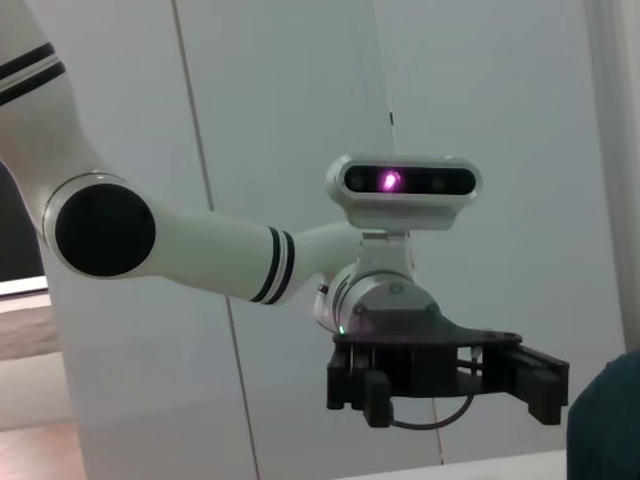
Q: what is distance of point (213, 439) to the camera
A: About 1446 millimeters from the camera.
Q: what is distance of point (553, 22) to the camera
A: About 1175 millimeters from the camera.
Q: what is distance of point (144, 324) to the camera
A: About 1436 millimeters from the camera.
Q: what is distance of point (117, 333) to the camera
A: About 1446 millimeters from the camera.
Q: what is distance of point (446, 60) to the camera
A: About 1210 millimeters from the camera.
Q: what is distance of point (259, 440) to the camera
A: About 1429 millimeters from the camera.
